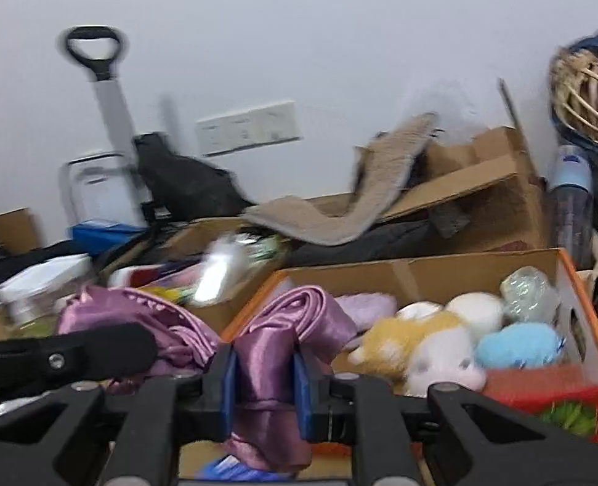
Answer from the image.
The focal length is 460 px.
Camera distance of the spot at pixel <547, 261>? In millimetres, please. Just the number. 438
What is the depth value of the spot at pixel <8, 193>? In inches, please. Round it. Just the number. 54
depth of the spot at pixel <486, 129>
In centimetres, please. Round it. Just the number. 84
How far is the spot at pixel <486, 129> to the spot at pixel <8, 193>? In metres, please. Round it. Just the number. 1.50
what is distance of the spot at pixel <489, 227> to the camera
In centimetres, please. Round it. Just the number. 60
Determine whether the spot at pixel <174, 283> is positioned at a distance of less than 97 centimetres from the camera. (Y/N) Y
